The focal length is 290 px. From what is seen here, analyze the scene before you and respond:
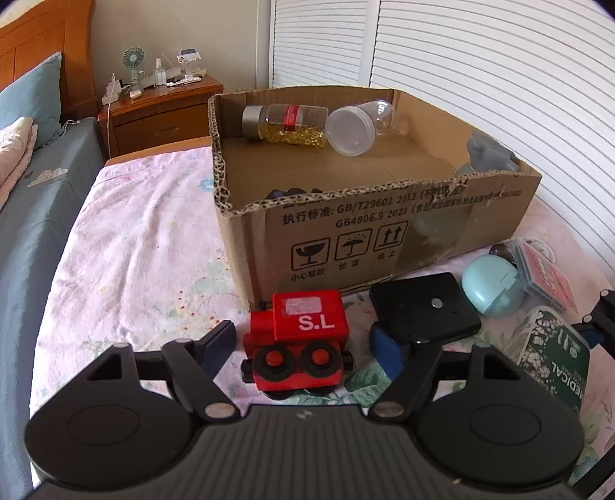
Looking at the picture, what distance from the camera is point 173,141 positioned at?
0.921 m

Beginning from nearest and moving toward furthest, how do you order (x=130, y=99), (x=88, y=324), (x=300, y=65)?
1. (x=88, y=324)
2. (x=130, y=99)
3. (x=300, y=65)

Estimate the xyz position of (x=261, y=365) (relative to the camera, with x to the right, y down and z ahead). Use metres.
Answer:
(-0.019, 0.047, 0.119)

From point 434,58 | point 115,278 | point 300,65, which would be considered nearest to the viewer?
point 115,278

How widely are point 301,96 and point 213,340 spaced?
0.983 feet

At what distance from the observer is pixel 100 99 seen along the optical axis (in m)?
0.813

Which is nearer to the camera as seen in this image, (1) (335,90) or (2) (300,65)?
(1) (335,90)

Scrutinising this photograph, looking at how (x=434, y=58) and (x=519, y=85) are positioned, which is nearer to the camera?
(x=519, y=85)

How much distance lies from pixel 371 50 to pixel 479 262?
0.705 meters

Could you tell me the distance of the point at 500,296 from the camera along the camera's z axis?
0.160 meters

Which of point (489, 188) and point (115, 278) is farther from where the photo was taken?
point (115, 278)

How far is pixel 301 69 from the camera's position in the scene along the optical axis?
979 mm

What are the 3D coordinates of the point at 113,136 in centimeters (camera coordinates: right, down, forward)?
(-67.0, -42.4, 77.1)

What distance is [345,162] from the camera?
28.0cm

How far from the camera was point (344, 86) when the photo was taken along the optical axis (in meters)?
0.315

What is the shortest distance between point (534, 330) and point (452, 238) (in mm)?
87

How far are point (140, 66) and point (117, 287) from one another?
113.8cm

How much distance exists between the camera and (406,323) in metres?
0.158

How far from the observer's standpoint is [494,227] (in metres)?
0.193

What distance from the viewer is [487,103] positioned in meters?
0.413

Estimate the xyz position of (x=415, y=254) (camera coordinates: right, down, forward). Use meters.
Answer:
(0.072, -0.002, 0.178)

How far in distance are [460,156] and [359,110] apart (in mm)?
120

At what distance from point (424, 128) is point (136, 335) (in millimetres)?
362
